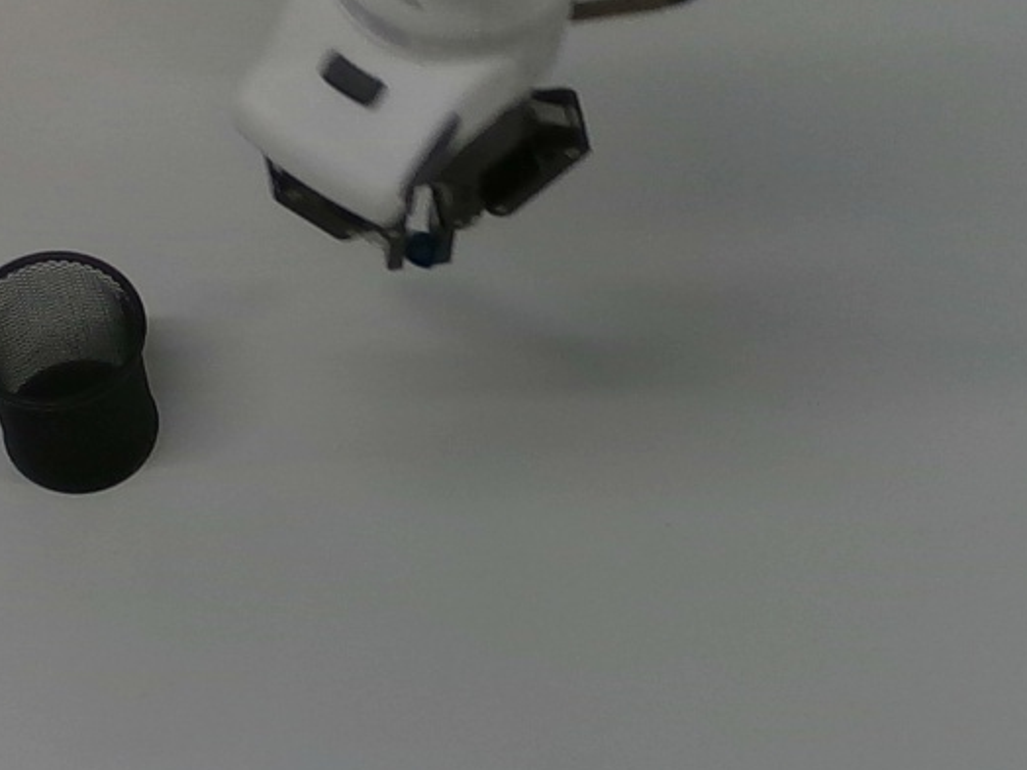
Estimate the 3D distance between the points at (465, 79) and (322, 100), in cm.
4.6
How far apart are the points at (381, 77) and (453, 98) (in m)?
0.025
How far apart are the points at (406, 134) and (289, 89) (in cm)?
4.1
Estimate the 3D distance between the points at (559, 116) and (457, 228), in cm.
8.1
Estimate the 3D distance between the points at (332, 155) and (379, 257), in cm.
21.0
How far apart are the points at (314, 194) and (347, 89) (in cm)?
13.5
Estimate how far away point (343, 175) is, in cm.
56.2
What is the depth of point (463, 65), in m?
0.558
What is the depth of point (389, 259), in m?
0.768
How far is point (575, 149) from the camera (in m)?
0.697
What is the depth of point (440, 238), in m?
0.755
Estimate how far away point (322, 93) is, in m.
0.563
